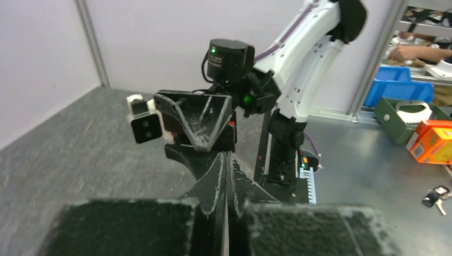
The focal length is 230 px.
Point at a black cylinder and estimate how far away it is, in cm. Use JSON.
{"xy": [226, 53], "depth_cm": 31.5}
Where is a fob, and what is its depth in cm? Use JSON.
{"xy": [430, 199], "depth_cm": 54.7}
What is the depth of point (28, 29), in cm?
67.1
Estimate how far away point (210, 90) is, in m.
0.344
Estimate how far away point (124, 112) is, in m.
0.810
